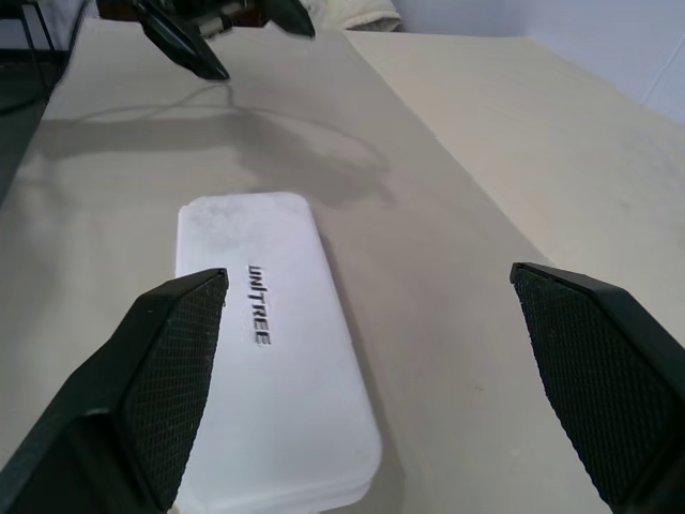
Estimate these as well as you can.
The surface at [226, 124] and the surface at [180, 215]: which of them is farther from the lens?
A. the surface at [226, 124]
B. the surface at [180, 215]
A
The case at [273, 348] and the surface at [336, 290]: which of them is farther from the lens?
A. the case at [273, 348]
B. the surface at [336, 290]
B
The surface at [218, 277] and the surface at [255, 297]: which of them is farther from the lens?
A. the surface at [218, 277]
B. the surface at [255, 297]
B
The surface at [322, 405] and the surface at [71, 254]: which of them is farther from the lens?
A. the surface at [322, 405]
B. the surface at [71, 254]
B
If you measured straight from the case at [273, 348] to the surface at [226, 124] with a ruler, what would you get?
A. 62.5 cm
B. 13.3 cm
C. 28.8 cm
C
